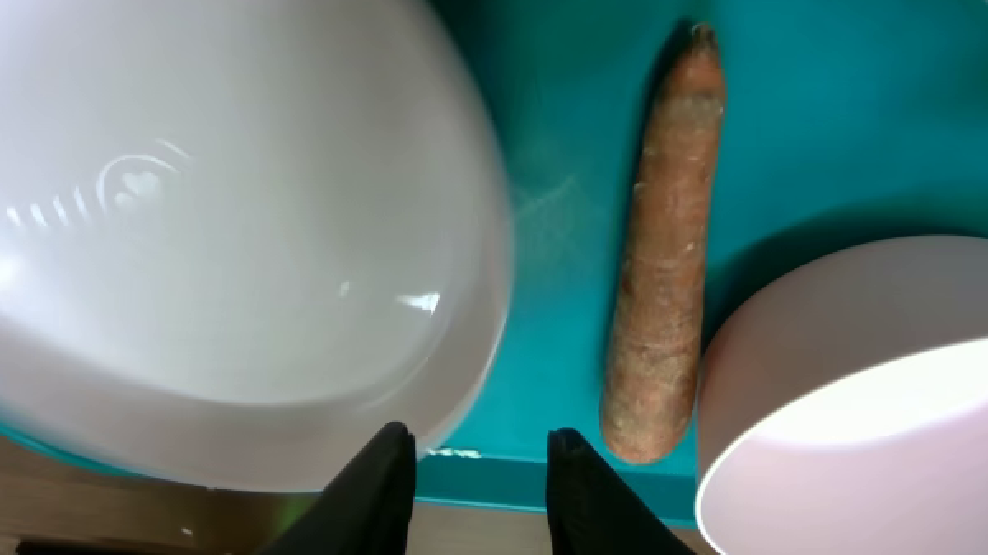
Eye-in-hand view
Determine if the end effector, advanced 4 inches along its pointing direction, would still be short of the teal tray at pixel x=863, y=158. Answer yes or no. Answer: no
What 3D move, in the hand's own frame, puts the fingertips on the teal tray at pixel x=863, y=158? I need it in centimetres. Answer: 9.3 centimetres right / 3.8 centimetres up / 5.6 centimetres forward
